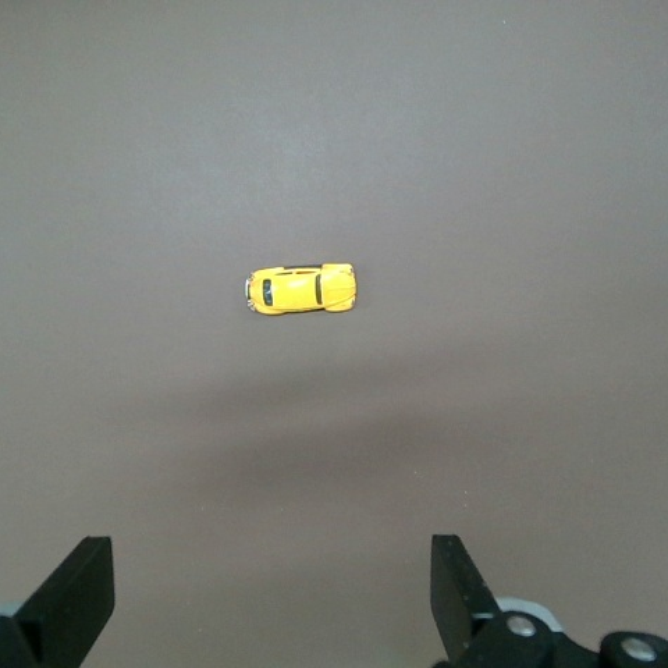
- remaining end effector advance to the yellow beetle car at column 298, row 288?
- 14.5 inches
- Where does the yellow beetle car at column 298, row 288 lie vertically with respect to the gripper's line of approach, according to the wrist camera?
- Up by 3.1 inches
